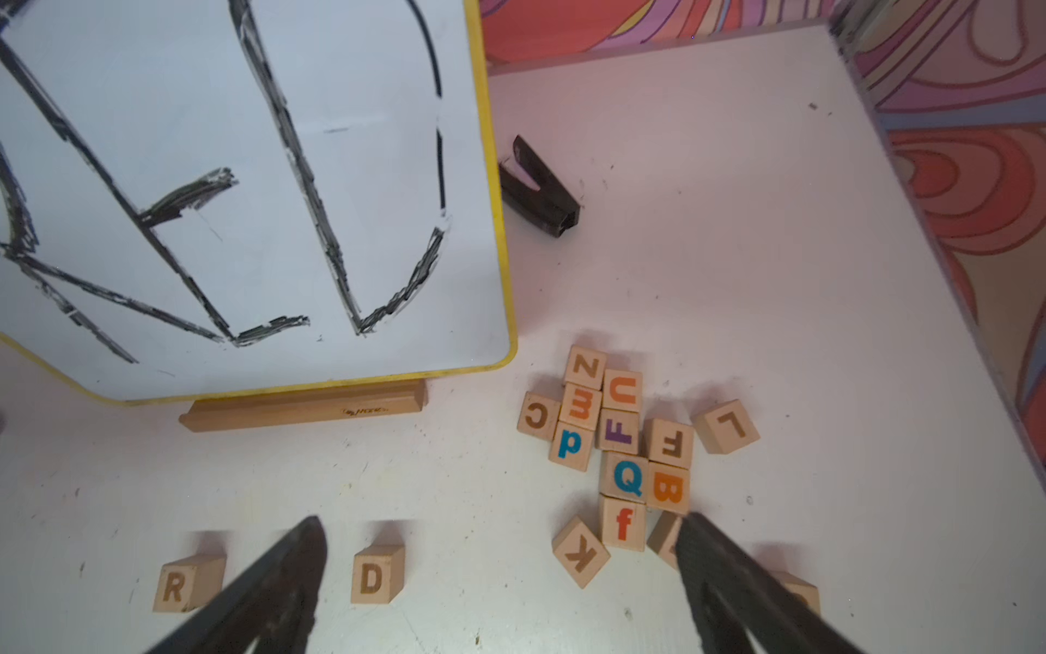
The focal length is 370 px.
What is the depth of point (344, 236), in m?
0.216
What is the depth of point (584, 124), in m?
0.416
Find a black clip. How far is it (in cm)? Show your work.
Location: (538, 198)
Edges: (513, 208), (554, 174)
Span in the image = sqrt((554 - 513)**2 + (208 - 174)**2) = 53 px
Actual span ~ 5.1 cm
Distance from the camera = focal length * actual span / span in the image = 370 * 5.1 / 53 = 35.6 cm
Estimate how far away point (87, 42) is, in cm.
15.0
